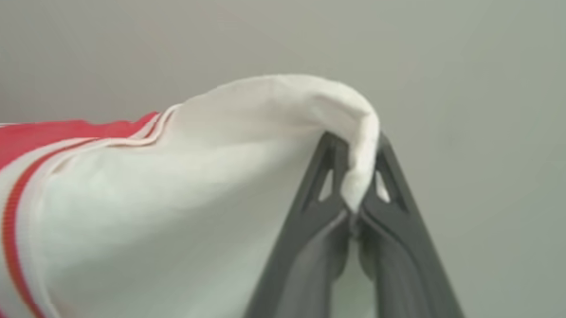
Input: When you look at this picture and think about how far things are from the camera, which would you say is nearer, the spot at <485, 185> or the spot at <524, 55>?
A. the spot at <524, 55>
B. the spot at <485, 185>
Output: A
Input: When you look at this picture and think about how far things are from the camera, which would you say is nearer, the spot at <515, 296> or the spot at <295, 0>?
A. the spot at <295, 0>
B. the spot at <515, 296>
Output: A
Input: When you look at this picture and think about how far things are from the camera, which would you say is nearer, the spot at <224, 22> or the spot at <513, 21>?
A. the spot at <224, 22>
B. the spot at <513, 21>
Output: B
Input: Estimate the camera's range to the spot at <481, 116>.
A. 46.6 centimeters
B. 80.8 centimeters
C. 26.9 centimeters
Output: C
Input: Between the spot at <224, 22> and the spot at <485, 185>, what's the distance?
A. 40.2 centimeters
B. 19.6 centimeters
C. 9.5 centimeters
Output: B
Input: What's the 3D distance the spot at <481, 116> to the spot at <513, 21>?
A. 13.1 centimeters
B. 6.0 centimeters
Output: B
